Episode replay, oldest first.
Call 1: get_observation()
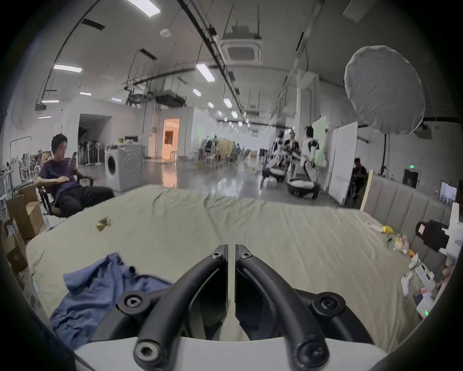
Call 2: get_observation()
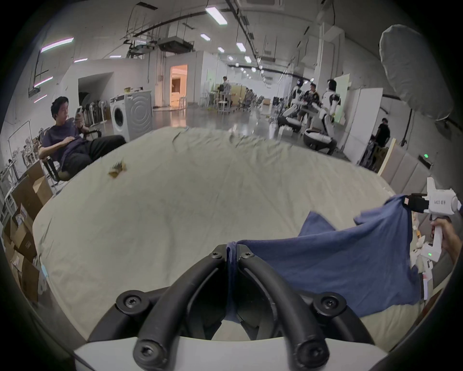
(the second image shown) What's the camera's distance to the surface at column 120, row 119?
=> 1.57m
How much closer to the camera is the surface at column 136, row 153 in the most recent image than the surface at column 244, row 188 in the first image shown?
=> 2.65m
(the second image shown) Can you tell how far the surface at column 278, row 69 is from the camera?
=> 4.73m
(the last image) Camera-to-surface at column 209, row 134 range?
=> 0.82m
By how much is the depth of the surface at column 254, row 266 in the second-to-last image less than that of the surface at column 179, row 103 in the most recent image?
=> 5.31m
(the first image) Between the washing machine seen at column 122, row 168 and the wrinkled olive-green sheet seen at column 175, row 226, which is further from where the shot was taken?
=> The washing machine
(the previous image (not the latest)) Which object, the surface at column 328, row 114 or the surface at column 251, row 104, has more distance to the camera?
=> The surface at column 251, row 104
